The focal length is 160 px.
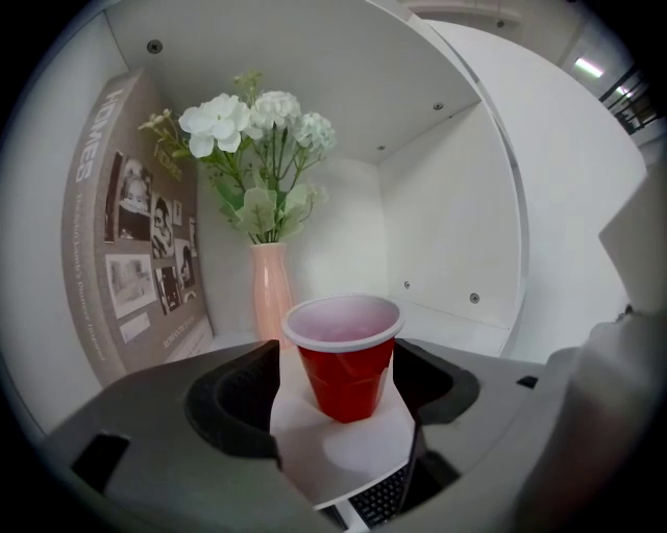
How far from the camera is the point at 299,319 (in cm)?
9.3

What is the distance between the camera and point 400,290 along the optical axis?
12.17 inches

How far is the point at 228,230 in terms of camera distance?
207 millimetres

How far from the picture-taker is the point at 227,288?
0.692 ft

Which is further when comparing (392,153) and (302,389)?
(392,153)

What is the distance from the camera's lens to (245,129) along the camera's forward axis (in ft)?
0.272

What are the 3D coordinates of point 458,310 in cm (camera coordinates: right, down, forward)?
(18.9, 7.2, 20.0)

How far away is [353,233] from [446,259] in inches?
6.59

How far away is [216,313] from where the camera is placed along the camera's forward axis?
0.669 feet

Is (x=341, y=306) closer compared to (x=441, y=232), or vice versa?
(x=341, y=306)

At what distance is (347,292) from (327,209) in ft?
0.517

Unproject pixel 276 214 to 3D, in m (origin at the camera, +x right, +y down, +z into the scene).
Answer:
(-0.059, -0.051, 0.152)

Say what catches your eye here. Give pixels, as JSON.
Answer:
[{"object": "leaning book", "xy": [129, 239]}]

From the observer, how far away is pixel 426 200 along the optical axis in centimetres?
22.7

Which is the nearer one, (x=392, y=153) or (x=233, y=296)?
(x=233, y=296)

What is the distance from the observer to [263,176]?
0.129m

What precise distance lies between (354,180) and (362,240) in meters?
0.123

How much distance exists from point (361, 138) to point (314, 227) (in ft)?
0.572
